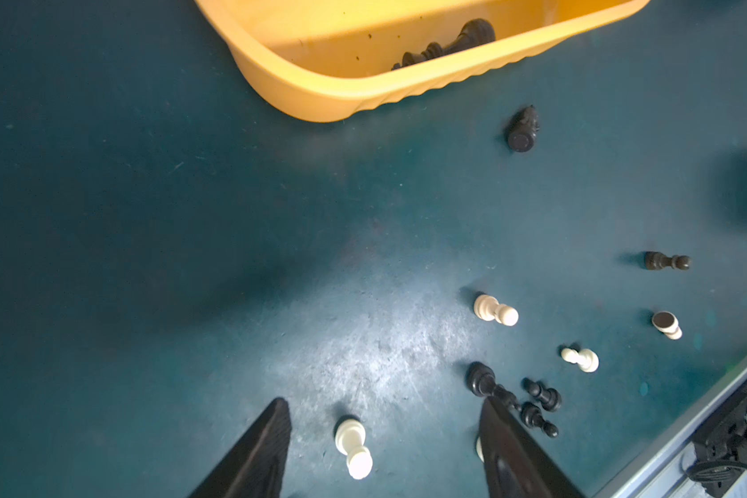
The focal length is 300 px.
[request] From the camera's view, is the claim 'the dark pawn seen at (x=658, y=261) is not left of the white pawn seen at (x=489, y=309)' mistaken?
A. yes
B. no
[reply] B
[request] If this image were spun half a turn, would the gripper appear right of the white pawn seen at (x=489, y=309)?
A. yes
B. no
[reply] A
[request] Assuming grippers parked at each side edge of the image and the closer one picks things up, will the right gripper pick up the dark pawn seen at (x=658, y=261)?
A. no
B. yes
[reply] B
